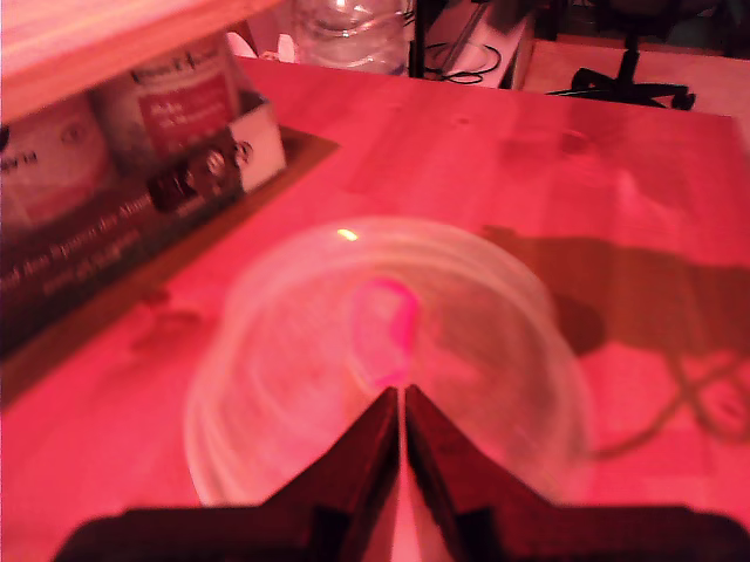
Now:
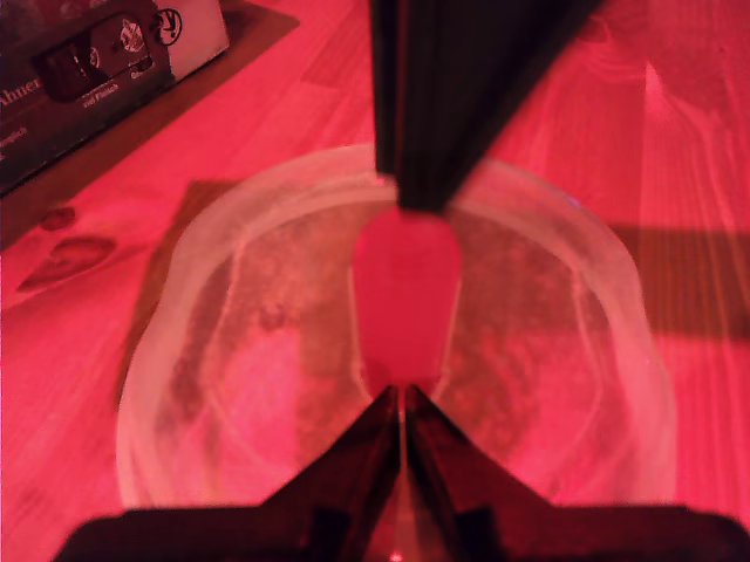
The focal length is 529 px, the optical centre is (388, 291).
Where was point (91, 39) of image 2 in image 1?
[188, 166]
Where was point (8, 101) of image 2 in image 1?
[129, 212]
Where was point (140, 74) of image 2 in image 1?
[219, 189]
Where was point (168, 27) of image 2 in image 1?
[241, 154]
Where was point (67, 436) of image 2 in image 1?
[163, 458]
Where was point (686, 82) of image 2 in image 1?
[656, 185]
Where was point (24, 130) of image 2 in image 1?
[136, 233]
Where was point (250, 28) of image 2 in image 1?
[301, 151]
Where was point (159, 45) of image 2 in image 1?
[235, 167]
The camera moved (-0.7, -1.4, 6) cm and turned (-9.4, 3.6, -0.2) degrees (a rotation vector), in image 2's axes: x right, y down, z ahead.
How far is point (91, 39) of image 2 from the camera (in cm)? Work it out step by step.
Match in image 1: (188, 166)
Lens distortion: small
Corrected for the turn = (188, 166) rotated by (9.4, -3.6, 0.2) degrees = (137, 64)
Shift in x = 137 - 91 = 46 px
Pixels from centre = 137 - 388 = -251 px
Depth = (focal length * move right - pixels from centre * move ahead) / shift = (529 * (-0.7) - (-251) * 6) / 46 = (-370.3 - (-1506)) / 46 = 1135.7 / 46 = 24.7 cm
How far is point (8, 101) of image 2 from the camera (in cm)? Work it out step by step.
Match in image 1: (129, 212)
Lens distortion: small
Corrected for the turn = (129, 212) rotated by (9.4, -3.6, 0.2) degrees = (75, 115)
Shift in x = 75 - 8 = 67 px
Pixels from centre = 75 - 388 = -313 px
Depth = (focal length * move right - pixels from centre * move ahead) / shift = (529 * (-0.7) - (-313) * 6) / 67 = (-370.3 - (-1878)) / 67 = 1507.7 / 67 = 22.5 cm
